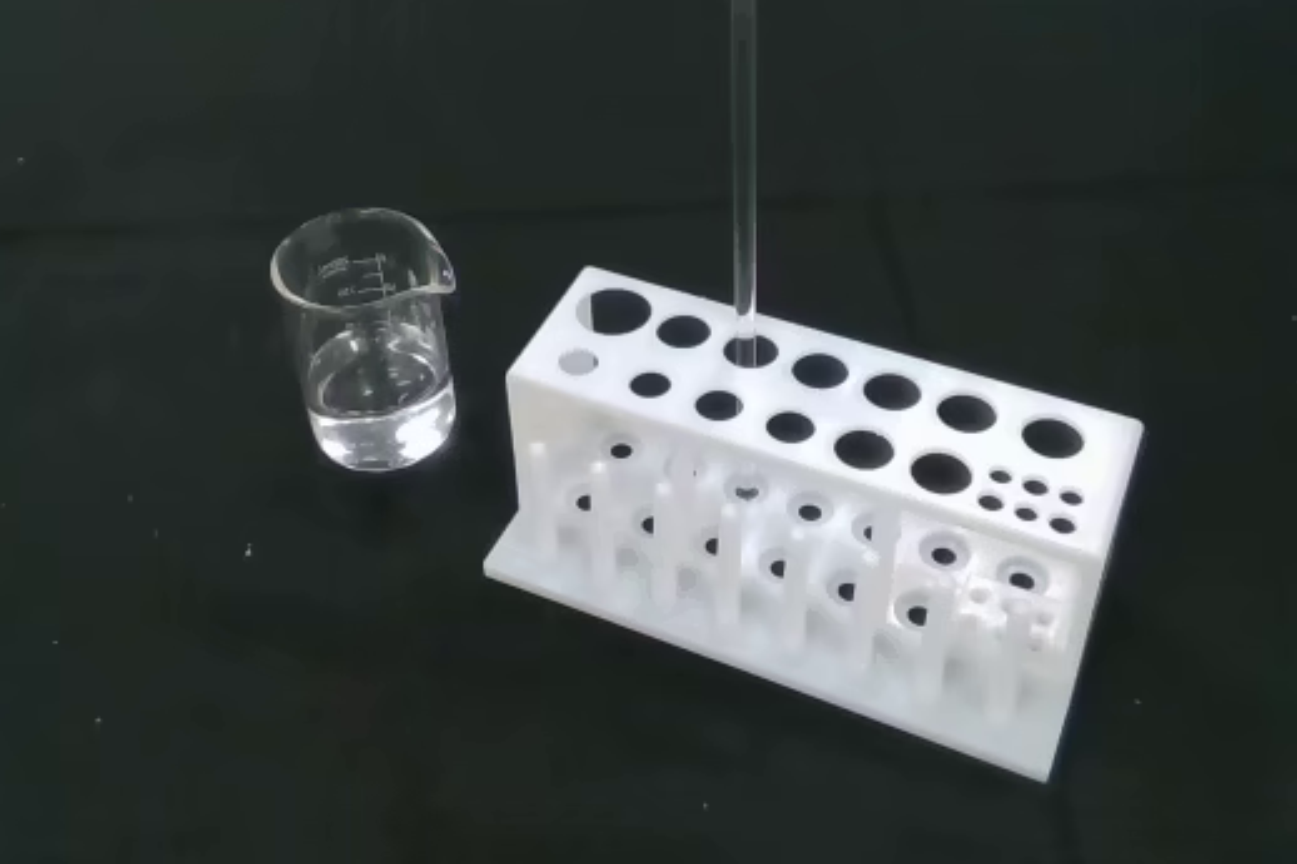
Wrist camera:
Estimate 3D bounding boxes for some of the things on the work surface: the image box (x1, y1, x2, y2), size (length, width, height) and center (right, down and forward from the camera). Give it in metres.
white test tube rack: [486, 268, 1142, 779]; [0.226, 0.096, 0.092]; [0.057, 0.028, 0.598] m
clear glass beaker: [270, 208, 456, 471]; [0.070, 0.068, 0.099]; [-0.119, -0.038, 0.660] m

